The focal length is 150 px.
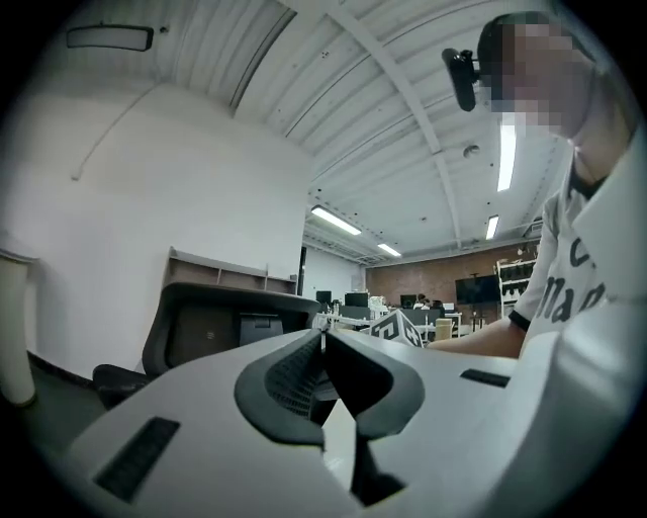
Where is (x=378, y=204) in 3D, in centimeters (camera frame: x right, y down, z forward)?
(108.2, -98.6, 275.3)

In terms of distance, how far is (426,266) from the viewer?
4563 mm

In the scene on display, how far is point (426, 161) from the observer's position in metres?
1.646

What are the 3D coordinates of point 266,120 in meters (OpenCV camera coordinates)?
(-0.614, -1.487, 1.293)

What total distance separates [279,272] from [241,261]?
328mm

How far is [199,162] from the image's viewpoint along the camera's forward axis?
34.69 inches

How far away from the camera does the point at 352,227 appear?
272.7 cm

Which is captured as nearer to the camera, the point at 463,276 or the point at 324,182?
the point at 324,182

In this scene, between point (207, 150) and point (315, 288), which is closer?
point (207, 150)

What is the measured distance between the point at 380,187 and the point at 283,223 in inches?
71.45

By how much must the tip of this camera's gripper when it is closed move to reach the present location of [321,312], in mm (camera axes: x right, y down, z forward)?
(-16, 1395, 3681)

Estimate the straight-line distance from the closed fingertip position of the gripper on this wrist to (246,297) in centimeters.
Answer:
14.2

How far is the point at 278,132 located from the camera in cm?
143.9

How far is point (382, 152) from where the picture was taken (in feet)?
5.415

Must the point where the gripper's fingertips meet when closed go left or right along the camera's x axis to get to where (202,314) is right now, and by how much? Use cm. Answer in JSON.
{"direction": "left", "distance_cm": 18.4}

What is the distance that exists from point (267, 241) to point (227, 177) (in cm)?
62.5

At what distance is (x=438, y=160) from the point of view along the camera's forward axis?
1.366m

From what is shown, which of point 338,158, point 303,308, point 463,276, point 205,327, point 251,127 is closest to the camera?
point 205,327

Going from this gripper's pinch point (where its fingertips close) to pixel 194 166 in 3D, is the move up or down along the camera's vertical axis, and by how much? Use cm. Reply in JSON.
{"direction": "up", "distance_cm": 73.5}

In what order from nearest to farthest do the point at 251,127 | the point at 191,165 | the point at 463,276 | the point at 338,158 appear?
the point at 191,165, the point at 251,127, the point at 338,158, the point at 463,276

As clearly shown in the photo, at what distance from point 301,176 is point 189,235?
4.124ft

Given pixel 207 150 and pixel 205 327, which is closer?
pixel 205 327

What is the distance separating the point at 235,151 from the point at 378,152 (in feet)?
5.380

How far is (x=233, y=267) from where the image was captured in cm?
95.4

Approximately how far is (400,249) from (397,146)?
392.8cm

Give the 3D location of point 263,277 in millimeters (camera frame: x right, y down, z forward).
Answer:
(-448, 165, 1110)

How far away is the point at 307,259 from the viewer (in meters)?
4.610
